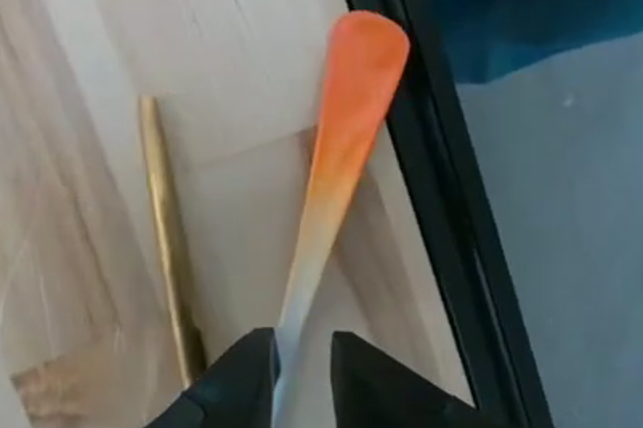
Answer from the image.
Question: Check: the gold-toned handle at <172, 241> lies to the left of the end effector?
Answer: yep

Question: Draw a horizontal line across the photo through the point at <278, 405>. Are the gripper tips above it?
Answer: Yep.

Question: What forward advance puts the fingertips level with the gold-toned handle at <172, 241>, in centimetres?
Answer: 0.8 cm more.

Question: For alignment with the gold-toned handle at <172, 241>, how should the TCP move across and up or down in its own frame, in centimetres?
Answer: Move 2.7 cm to the left and 2.2 cm up.

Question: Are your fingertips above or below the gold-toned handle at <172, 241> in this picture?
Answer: The fingertips appear below the gold-toned handle at <172, 241> in the picture.

